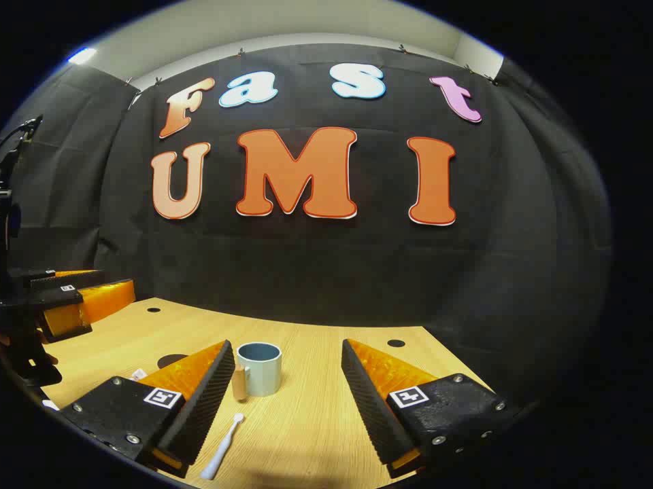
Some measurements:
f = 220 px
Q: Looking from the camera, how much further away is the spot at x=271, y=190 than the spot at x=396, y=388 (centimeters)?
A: About 51.4cm
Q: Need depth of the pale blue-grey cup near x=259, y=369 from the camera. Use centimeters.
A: About 27.0cm
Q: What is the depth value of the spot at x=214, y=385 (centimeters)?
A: About 8.3cm
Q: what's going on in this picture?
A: a fisheye view from a gripper with two black and orange fingers over a light wooden table holding a cup and a toothbrush, with colourful letters on a black curtain behind.
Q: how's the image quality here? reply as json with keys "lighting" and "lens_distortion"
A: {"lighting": "bright enough to see clearly", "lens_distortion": "strong fisheye with dark corners"}
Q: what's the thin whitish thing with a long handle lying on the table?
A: a toothbrush
